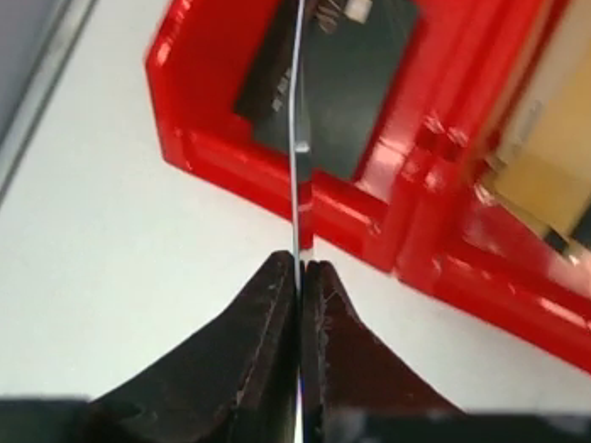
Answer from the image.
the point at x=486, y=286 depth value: 28 centimeters
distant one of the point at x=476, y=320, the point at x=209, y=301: the point at x=209, y=301
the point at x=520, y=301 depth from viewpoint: 28 centimeters
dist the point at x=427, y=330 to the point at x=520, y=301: 6 centimeters
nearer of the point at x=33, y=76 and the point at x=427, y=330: the point at x=427, y=330
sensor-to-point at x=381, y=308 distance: 34 centimeters
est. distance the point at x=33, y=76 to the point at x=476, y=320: 27 centimeters
